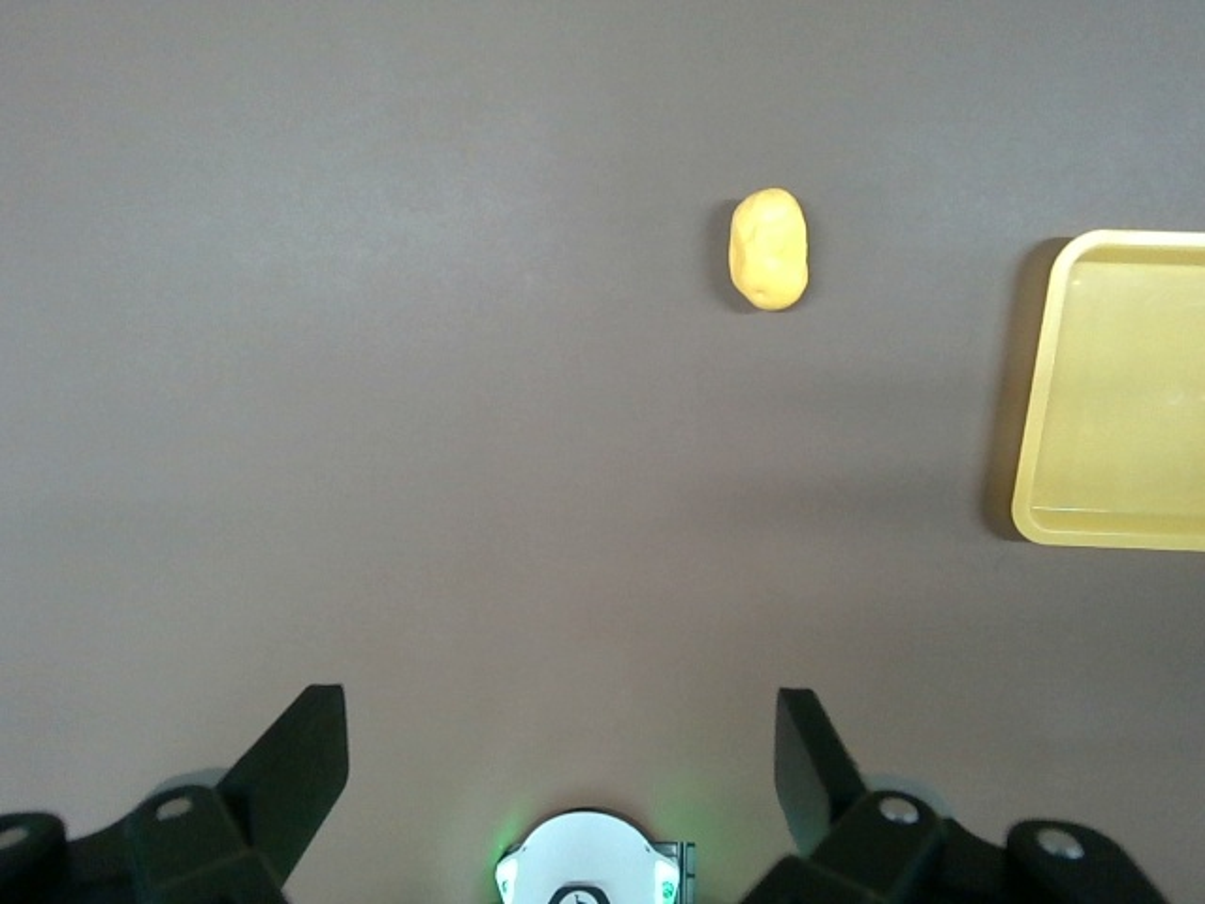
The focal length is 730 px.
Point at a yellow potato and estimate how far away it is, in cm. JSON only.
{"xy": [767, 245], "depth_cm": 55.3}
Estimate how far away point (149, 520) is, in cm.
68.9
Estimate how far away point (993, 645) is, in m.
0.664
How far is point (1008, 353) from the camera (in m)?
0.609
